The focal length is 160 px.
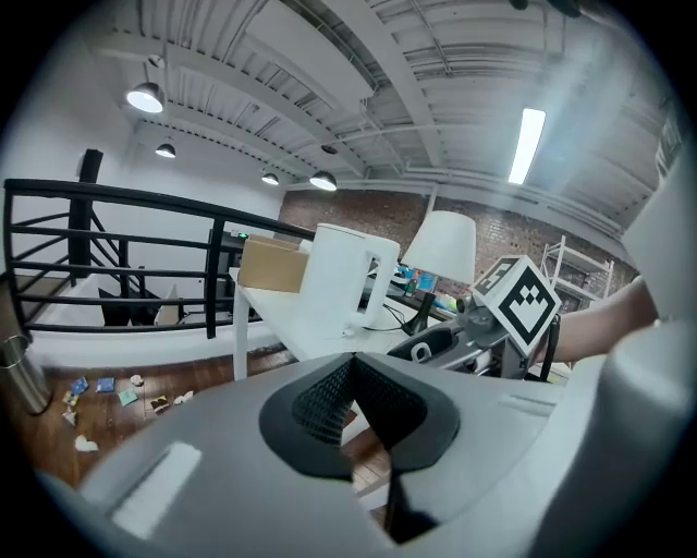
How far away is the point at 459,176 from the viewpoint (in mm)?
2195

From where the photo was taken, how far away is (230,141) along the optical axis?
3.391 m

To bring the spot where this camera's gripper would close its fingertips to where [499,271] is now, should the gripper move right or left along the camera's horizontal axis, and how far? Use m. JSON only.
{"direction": "right", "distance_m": 0.158}

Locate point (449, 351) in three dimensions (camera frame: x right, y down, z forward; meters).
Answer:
(0.099, 0.077, 0.139)

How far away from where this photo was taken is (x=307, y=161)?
14.044ft

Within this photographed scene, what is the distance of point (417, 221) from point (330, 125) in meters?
2.488

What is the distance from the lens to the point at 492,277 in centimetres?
14.9

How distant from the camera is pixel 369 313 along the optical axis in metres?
0.300

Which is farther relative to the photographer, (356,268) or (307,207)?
(307,207)

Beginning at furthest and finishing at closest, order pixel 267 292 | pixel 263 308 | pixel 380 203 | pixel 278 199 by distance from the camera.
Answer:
pixel 278 199, pixel 380 203, pixel 267 292, pixel 263 308

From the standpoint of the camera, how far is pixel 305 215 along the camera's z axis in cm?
518.1

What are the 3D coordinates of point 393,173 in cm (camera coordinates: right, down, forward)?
(105.0, -235.7, 343.7)

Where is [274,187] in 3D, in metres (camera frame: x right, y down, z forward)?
(-2.852, -3.329, 5.608)

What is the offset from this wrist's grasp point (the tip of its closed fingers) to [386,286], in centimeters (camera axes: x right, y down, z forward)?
(5.9, -3.2, 18.2)

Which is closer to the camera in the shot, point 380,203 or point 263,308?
point 263,308

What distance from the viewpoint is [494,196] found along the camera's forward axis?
214.0 centimetres

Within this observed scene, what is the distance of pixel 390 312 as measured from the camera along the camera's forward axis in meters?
0.612

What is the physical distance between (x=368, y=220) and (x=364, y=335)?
3.623m

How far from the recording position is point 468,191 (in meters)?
2.415

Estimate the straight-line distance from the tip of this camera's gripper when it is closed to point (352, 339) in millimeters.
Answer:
267

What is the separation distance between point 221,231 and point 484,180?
11.105 ft

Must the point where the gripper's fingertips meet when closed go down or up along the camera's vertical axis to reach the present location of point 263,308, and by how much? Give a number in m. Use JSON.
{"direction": "down", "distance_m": 0.032}

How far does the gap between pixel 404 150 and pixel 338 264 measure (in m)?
3.409

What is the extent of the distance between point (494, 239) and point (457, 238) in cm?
287.7

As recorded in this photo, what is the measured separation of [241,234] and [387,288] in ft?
22.030

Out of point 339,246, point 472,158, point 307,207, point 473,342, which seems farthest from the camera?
point 307,207

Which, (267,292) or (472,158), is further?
(472,158)
